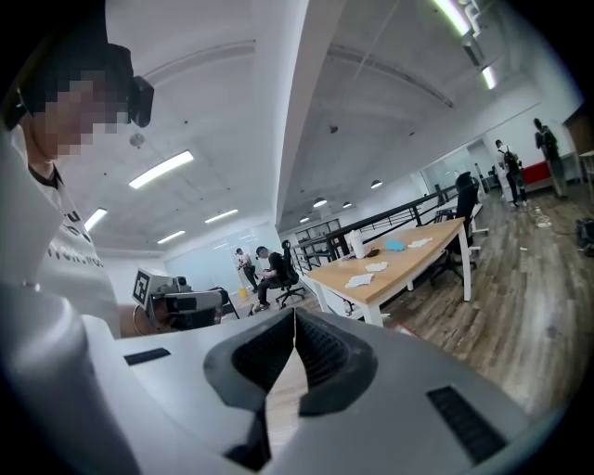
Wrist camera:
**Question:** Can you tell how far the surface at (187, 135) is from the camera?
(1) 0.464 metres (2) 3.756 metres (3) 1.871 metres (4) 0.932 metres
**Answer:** 3

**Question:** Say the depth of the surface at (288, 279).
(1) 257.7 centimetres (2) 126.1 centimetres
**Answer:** 1

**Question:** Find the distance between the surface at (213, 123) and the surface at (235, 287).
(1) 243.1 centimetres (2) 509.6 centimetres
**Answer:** 2

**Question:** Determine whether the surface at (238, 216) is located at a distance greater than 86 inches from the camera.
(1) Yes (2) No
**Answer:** 1

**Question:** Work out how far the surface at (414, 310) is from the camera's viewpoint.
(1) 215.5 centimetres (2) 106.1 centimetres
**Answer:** 2

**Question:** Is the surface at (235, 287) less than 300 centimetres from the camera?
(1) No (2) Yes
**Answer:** 1

